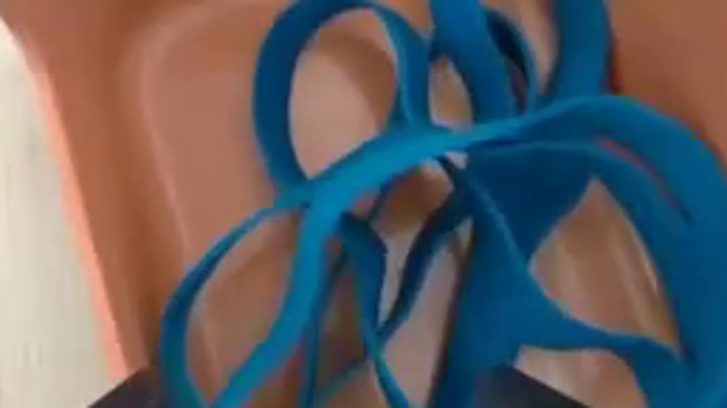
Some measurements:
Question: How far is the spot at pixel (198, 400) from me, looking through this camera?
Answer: 21.0 cm

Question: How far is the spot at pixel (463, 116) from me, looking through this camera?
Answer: 23.8 cm

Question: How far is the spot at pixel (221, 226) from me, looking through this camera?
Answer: 22.9 cm

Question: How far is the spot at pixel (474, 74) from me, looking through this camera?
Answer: 22.8 cm

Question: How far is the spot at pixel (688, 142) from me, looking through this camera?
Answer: 20.4 cm

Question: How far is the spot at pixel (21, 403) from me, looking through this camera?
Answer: 21.9 cm

